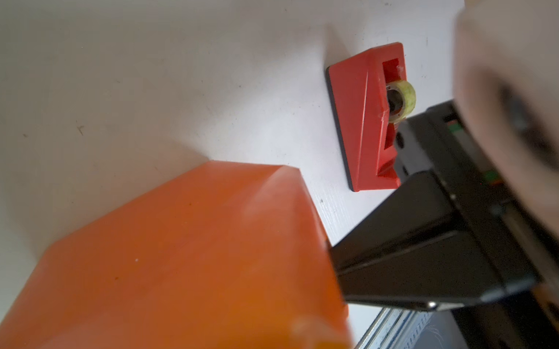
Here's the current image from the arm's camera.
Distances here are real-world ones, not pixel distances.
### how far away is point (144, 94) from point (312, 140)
Roughly 17.4 cm.

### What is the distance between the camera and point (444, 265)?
Roughly 8.3 cm.

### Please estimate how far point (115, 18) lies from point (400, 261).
Roughly 23.7 cm.

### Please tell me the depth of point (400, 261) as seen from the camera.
Roughly 9.1 cm.

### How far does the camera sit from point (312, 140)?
Roughly 29.4 cm.

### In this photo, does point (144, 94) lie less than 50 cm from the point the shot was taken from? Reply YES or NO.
YES.

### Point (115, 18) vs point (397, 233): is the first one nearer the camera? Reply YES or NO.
NO.

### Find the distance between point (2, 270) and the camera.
Roughly 15.7 cm.

